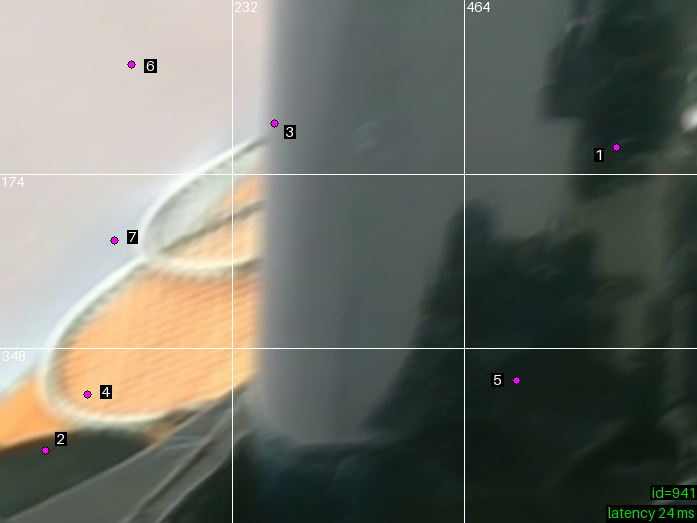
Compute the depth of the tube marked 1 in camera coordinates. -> 8.8 cm
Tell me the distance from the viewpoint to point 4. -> 67.9 cm
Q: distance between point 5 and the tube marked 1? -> 2.0 cm
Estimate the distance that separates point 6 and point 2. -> 27.0 cm
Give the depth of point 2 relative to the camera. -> 61.9 cm
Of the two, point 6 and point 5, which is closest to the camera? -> Point 5
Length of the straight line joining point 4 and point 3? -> 59.3 cm
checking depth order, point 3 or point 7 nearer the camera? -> Point 3
